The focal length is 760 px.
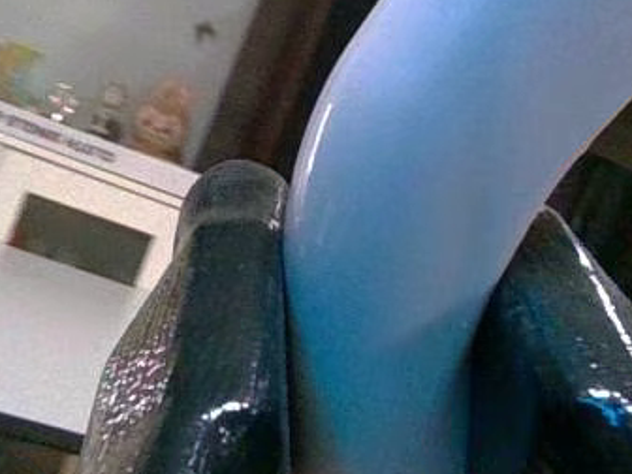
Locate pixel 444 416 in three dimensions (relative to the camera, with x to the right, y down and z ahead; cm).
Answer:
(1.2, 1.7, 7.7)

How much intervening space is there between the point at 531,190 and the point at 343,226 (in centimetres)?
1.6

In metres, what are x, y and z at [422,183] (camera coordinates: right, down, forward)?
(0.009, -0.005, 0.063)

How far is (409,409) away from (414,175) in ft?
0.079

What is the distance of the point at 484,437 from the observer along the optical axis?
76 mm

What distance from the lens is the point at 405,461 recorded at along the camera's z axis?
7.9 centimetres

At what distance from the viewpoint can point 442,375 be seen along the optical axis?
0.243ft

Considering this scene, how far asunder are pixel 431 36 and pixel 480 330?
0.095ft

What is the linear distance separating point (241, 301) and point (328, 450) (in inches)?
0.78

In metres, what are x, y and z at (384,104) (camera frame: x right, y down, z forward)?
(0.006, -0.011, 0.062)

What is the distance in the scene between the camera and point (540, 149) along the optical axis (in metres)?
0.063

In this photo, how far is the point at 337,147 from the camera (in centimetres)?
6.4

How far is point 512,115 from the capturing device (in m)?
0.062

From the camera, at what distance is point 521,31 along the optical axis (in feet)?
0.194

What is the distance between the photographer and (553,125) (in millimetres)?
62

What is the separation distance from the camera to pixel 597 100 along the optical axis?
62 millimetres
